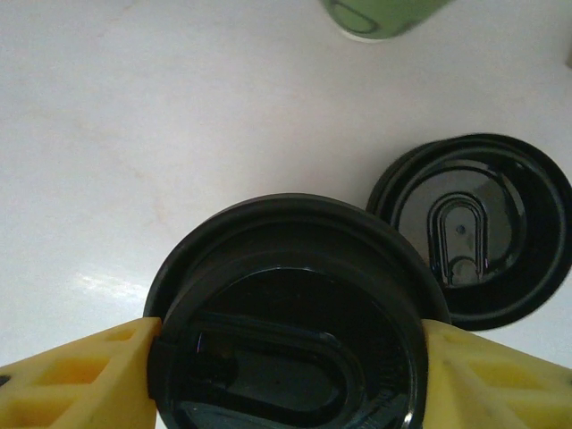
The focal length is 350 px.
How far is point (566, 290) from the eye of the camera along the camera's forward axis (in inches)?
8.13

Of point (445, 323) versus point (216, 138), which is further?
point (216, 138)

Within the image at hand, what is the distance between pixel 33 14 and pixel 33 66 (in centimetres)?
2.7

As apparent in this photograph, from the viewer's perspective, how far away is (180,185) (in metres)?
0.205

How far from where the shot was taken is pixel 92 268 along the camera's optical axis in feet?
0.704

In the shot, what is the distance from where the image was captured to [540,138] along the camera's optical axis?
0.636 ft

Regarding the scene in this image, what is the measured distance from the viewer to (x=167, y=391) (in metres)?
0.083

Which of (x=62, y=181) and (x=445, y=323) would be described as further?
(x=62, y=181)

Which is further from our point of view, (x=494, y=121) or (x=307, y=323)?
(x=494, y=121)

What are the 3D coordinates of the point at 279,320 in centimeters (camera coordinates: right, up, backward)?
(-0.1, -2.5, -8.3)

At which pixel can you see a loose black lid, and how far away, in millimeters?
(474, 232), 171 millimeters

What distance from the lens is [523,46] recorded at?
18.7cm

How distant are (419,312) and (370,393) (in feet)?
0.083

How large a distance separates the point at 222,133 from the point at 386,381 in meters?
0.155

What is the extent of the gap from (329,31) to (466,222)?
4.82 inches

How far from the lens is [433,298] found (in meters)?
0.094

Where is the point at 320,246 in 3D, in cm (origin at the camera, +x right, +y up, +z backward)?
(0.9, -0.8, -8.4)

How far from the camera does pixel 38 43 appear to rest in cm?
19.5
